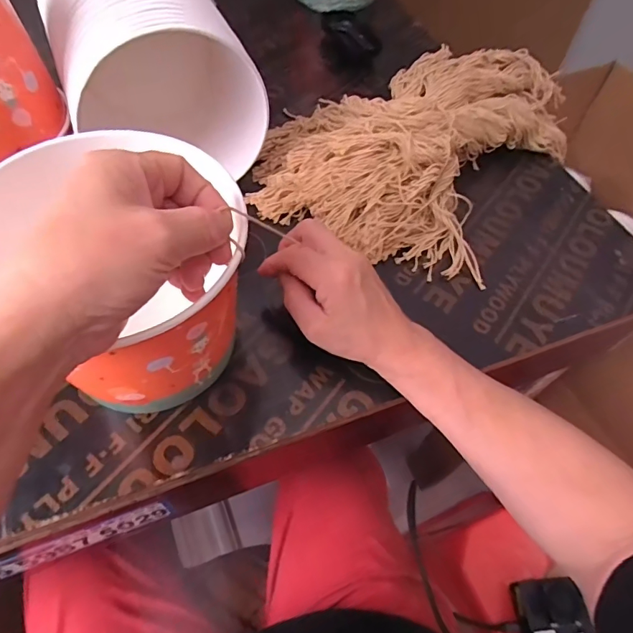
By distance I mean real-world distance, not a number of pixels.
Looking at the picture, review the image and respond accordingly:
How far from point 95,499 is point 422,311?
0.297m

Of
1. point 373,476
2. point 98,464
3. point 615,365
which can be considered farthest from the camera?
point 615,365

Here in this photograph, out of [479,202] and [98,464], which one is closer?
[98,464]

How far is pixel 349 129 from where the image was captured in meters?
0.472

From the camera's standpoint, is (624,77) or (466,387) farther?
(624,77)

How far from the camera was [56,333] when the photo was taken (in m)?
0.178

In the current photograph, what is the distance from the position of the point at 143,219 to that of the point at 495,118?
440 millimetres

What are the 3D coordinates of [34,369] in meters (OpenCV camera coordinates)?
(-0.112, 0.021, 0.180)

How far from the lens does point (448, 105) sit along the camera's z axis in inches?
19.15

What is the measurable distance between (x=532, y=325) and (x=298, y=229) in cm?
22.7

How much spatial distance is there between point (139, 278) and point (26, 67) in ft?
0.955

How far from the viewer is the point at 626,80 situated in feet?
3.283

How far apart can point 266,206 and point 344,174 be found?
8.5 cm

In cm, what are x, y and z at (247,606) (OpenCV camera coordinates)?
(-8.6, 35.8, 56.2)

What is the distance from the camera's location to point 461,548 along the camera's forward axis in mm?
625

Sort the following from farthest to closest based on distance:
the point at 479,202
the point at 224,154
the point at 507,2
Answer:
the point at 507,2 → the point at 479,202 → the point at 224,154

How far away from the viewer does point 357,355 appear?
1.136 ft

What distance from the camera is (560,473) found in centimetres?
29.9

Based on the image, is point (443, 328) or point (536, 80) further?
point (536, 80)

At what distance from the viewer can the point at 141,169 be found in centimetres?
21.1

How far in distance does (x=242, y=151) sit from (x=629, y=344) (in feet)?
1.868

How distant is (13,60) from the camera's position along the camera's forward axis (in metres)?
0.348

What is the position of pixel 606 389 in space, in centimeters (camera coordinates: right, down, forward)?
(44.4, 11.1, 69.5)
